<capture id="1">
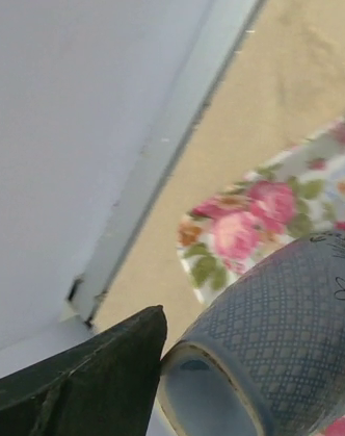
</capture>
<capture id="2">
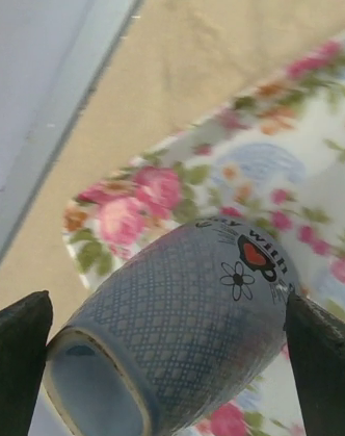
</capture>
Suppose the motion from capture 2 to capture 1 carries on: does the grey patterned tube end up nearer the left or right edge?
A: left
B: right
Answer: B
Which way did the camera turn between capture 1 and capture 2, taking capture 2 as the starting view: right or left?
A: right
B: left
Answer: B
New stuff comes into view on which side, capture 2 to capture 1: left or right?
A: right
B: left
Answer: B
